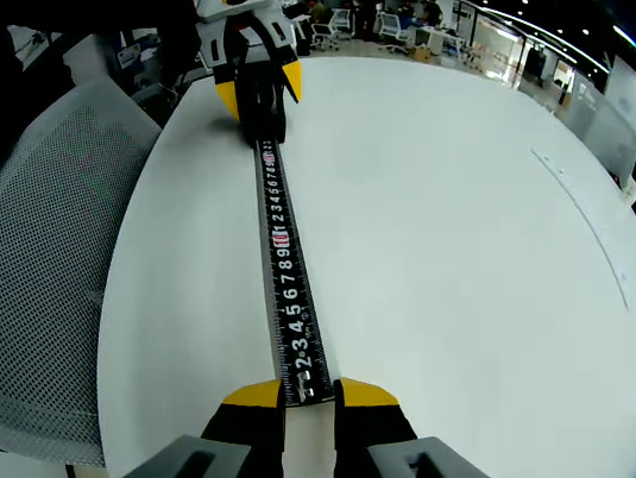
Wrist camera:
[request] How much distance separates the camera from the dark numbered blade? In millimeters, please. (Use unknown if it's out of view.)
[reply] 160
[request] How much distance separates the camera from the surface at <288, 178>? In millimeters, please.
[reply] 217
